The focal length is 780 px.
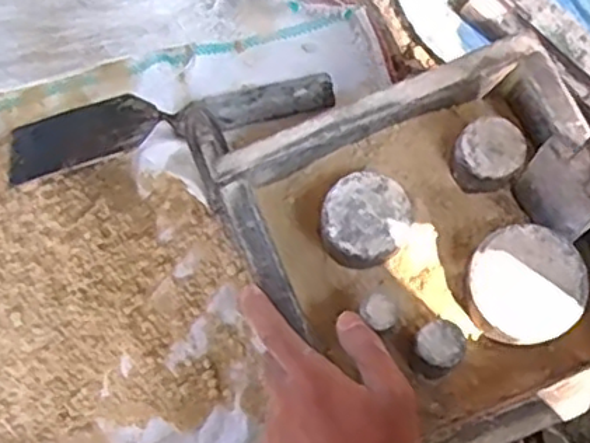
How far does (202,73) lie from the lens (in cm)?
65.5

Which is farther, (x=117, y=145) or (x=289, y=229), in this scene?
(x=117, y=145)

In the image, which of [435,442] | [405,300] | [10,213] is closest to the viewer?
[435,442]

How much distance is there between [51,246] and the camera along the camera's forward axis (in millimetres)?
595

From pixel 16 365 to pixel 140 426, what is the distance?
104 millimetres

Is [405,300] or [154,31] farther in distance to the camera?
[154,31]

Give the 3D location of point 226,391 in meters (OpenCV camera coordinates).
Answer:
(-0.053, 0.131, 0.601)

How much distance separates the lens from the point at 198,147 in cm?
59.0

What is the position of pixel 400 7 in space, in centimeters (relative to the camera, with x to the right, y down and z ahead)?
(8.9, -18.1, 66.4)

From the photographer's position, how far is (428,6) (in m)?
0.660

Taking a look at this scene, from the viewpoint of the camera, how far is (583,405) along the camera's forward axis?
0.471 metres

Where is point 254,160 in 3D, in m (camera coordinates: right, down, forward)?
(-0.027, -0.040, 0.517)

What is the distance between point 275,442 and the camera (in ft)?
1.495

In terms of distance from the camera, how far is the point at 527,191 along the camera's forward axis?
1.735ft

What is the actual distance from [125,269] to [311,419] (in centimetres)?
22.5

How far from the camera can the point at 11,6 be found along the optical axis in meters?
0.660

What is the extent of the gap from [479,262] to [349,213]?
0.088 m

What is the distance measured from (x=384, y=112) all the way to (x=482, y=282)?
0.129 m

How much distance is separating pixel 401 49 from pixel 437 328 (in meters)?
0.272

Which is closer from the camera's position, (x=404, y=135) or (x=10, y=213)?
(x=404, y=135)

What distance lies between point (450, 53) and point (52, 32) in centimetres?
33.4

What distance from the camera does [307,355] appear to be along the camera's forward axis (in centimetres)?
46.1

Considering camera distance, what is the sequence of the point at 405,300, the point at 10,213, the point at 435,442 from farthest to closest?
the point at 10,213, the point at 405,300, the point at 435,442
